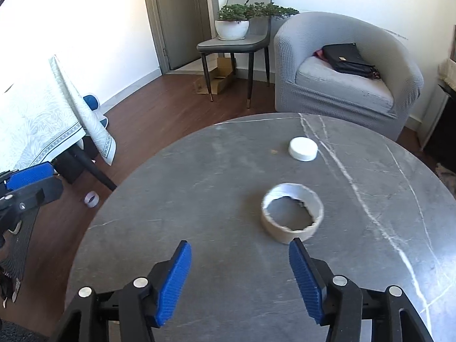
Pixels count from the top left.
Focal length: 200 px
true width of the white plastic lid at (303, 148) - 3 cm.
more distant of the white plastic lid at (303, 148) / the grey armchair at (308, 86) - The grey armchair.
